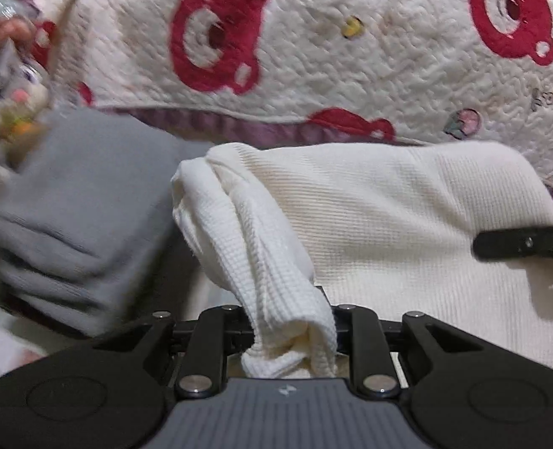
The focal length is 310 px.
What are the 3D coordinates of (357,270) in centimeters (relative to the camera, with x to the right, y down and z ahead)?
(4.3, 2.4, 16.2)

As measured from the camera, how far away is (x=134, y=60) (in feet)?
1.746

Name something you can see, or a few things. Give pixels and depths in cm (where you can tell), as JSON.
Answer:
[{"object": "cream waffle-knit garment", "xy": [409, 220], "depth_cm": 15.9}, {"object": "folded grey garment", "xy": [72, 220], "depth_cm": 25.5}, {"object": "plush toy", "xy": [0, 86]}]

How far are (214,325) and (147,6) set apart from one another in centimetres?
62.7

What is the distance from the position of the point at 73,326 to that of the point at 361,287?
242mm

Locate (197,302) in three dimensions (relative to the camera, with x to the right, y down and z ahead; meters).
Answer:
(-0.092, 0.091, 0.353)

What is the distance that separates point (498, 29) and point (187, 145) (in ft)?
1.911

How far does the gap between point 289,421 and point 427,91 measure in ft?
1.909

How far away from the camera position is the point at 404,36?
1.445 feet

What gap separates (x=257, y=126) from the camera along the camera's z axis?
0.536 meters

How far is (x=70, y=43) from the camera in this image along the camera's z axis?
20.26 inches

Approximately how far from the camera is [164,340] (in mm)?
86

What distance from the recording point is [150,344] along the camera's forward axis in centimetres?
7.9

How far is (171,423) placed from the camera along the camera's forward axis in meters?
0.050

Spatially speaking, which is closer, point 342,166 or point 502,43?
point 342,166

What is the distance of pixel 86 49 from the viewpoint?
470 millimetres

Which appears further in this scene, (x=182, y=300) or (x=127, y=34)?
(x=127, y=34)

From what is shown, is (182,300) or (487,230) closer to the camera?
(487,230)
